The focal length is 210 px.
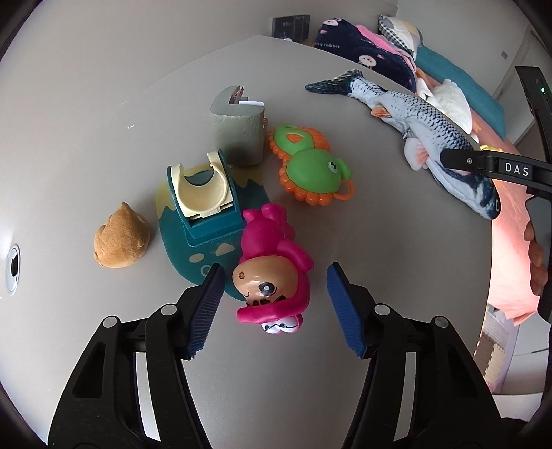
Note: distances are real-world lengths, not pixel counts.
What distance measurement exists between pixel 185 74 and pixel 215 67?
0.04 m

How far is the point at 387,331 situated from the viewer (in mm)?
59

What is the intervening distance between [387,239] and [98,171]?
266 mm

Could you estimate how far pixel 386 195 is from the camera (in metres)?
0.16

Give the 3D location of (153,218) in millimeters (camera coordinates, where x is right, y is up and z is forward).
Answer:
(-90, 1, 136)

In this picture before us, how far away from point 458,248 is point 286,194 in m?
0.17

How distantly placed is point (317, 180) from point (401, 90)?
0.29m

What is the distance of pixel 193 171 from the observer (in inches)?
6.12

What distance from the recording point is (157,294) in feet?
0.38

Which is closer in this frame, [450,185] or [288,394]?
[288,394]

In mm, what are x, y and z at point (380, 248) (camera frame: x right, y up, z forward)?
(74, -20, 140)

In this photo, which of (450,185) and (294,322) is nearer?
(294,322)

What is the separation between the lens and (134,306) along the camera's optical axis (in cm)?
10.8

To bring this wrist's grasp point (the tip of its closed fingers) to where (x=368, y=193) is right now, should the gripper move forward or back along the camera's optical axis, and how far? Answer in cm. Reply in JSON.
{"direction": "forward", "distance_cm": 2.9}

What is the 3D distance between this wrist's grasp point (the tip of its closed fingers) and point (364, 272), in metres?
0.06

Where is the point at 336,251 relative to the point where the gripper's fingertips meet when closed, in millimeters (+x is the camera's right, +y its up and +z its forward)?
(39, 14, 6)

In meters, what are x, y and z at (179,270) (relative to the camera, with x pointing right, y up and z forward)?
(-0.061, -0.032, 0.122)

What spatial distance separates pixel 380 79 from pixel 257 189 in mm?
305

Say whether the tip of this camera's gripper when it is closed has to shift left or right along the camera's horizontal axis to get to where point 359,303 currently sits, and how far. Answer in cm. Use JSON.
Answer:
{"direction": "right", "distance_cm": 3.3}

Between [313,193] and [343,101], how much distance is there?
6.27 inches

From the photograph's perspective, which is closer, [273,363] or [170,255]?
[273,363]

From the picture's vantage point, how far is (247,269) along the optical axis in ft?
0.31

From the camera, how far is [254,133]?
117 mm

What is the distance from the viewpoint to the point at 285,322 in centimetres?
9.2

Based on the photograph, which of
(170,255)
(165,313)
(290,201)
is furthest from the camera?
(290,201)

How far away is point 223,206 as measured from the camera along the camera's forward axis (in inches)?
4.49

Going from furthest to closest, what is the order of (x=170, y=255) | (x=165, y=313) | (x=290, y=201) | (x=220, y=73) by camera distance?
(x=220, y=73) > (x=290, y=201) > (x=170, y=255) > (x=165, y=313)
